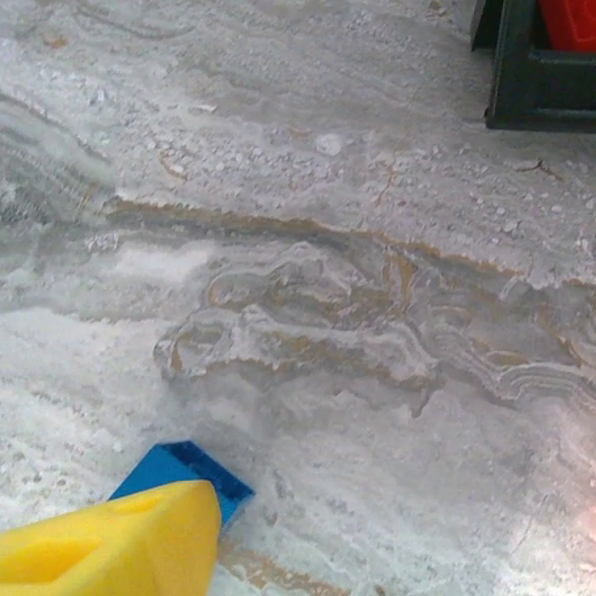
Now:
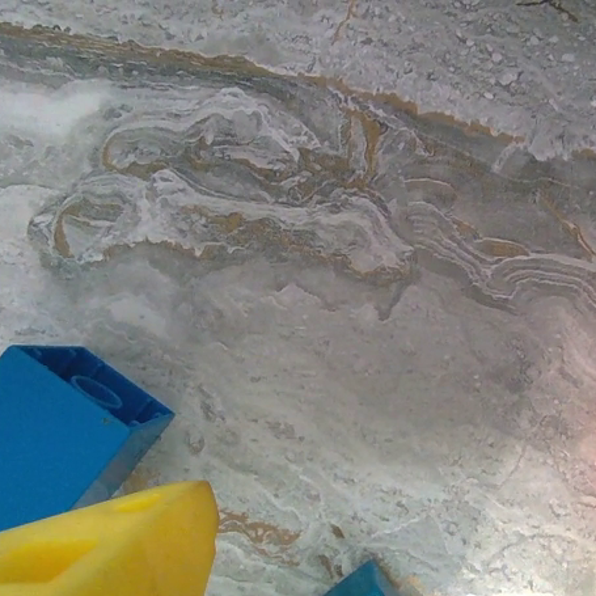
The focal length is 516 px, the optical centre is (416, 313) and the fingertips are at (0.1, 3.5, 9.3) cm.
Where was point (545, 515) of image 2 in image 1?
[549, 579]
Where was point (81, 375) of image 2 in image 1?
[192, 463]
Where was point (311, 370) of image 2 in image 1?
[360, 457]
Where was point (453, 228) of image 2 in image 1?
[470, 344]
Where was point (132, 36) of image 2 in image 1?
[232, 207]
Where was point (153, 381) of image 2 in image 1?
[239, 467]
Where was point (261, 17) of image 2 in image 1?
[324, 190]
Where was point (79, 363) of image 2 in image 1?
[190, 454]
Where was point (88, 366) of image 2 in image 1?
[195, 455]
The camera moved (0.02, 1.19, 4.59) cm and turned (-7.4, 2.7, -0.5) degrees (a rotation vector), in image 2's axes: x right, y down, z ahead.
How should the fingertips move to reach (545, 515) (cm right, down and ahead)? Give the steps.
Same point in image 1: (549, 579)
Lens distortion: small
Corrected for the turn = (549, 579) rotated by (7.4, -2.7, 0.5) degrees = (515, 498)
Parallax in x = 515 − 545 = -30 px
Pixels from centre = 515 − 416 = 99 px
Depth = (focal length × move right − pixels from centre × move ahead) / parallax = (516 × 0.02 − 99 × 4.59) / (-30) = (10.32 − 454.41) / (-30) = -444.09 / (-30) = 14.8 cm
Right of the camera = (x − centre x) × depth / focal length = (545 − 416) × 14.8 / 516 = 3.7 cm
Down from the camera = (y − centre y) × depth / focal length = (515 − 313) × 14.8 / 516 = 5.8 cm
Offset = (right, down, depth) − fingertips = (3.7, 5.8, 14.8) − (0.1, 3.5, 9.3) = (3.6, 2.3, 5.5) cm
Between the fingers? no
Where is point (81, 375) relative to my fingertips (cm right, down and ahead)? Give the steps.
Same point in image 1: (192, 463)
Lens distortion: small
Corrected for the turn = (192, 463) rotated by (7.4, -2.7, 0.5) degrees = (168, 393)
Parallax in x = 168 − 81 = 87 px
Pixels from centre = 168 − 416 = -248 px
Depth = (focal length × move right − pixels from centre × move ahead) / parallax = (516 × 0.02 − (-248) × 4.59) / 87 = (10.32 − (-1138.32)) / 87 = 1148.64 / 87 = 13.2 cm
Right of the camera = (x − centre x) × depth / focal length = (81 − 416) × 13.2 / 516 = -8.6 cm
Down from the camera = (y − centre y) × depth / focal length = (375 − 313) × 13.2 / 516 = 1.6 cm
Offset = (right, down, depth) − fingertips = (-8.6, 1.6, 13.2) − (0.1, 3.5, 9.3) = (-8.7, -1.9, 3.9) cm
Between the fingers? no
